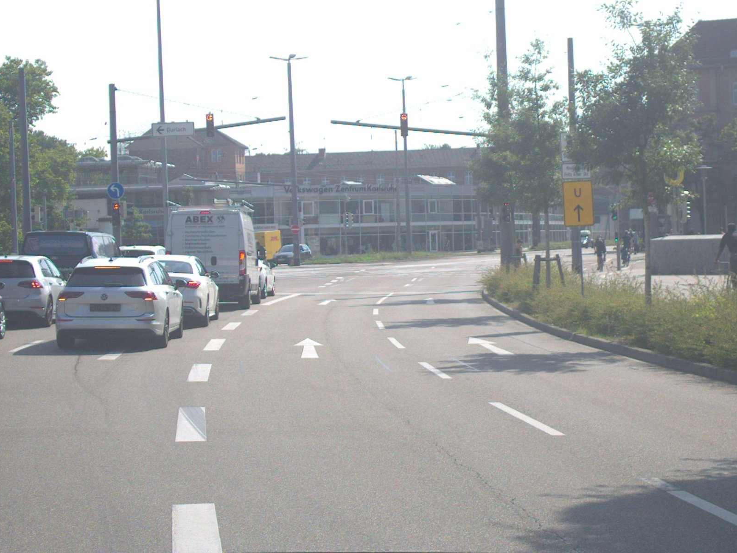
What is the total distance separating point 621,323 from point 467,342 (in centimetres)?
254

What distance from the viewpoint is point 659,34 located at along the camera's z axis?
2508 centimetres

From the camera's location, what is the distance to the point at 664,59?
24770 mm

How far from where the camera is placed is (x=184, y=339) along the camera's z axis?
26808 millimetres

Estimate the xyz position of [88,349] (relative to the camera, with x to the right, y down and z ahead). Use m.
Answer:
(-4.39, 1.13, 24.67)

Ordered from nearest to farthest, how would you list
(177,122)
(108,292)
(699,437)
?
(699,437), (108,292), (177,122)

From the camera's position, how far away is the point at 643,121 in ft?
79.1

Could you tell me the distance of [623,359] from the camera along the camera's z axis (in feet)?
72.1

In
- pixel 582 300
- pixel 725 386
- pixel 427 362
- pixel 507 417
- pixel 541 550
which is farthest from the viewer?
pixel 582 300

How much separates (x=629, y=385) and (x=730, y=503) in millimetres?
8400

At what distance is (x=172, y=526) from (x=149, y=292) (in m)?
15.8

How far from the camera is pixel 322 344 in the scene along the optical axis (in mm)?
25780

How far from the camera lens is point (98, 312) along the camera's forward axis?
24285 millimetres

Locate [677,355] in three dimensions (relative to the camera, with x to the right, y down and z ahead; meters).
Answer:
(4.09, 1.03, 20.95)

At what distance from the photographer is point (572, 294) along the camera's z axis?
108 ft

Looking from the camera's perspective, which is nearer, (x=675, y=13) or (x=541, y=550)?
(x=541, y=550)

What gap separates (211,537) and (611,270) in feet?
86.3

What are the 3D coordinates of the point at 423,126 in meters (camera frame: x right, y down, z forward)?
(1.95, -5.31, 56.22)

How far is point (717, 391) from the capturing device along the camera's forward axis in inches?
670

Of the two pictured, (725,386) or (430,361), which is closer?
(725,386)

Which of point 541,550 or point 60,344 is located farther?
point 60,344

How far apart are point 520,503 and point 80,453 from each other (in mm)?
3881

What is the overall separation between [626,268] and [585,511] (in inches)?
898
